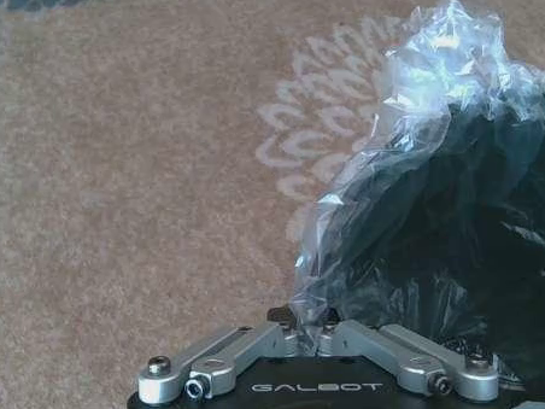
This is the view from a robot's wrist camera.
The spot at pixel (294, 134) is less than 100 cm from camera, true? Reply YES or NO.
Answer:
YES
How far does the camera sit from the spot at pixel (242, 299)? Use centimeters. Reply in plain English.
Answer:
The range from the camera to the spot at pixel (242, 299) is 46.5 cm.
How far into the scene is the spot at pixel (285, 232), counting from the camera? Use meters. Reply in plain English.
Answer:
The spot at pixel (285, 232) is at a depth of 0.504 m.
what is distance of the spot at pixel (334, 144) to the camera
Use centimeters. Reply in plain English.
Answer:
Seen from the camera, the spot at pixel (334, 144) lies at a depth of 56.1 cm.
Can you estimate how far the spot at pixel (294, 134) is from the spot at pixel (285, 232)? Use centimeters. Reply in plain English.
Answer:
Straight-line distance, the spot at pixel (285, 232) to the spot at pixel (294, 134): 12.4 cm.
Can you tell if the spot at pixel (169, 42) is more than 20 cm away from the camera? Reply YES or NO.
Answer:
YES
